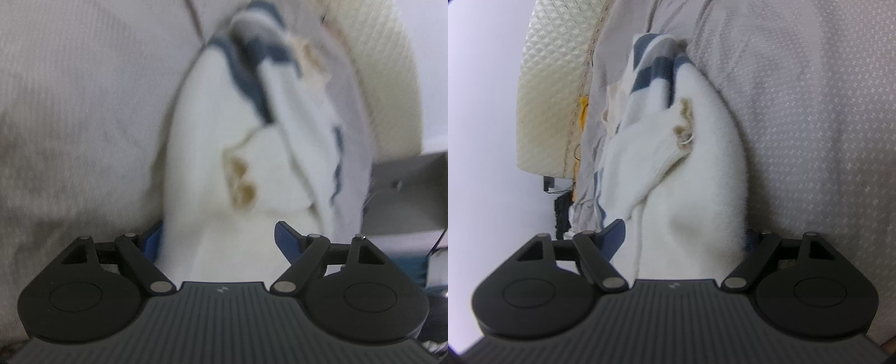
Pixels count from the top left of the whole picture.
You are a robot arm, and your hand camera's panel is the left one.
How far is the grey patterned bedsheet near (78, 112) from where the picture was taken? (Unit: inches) 4.7 in
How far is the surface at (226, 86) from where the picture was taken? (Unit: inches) 8.5 in
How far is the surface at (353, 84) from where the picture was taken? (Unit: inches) 24.2 in
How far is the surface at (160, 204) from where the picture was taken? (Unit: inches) 6.5 in
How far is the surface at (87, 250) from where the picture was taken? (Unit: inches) 2.9 in
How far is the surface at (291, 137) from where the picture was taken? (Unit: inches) 10.6 in
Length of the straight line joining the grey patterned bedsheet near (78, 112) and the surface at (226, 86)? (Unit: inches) 6.1 in
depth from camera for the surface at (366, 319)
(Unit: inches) 1.4 in
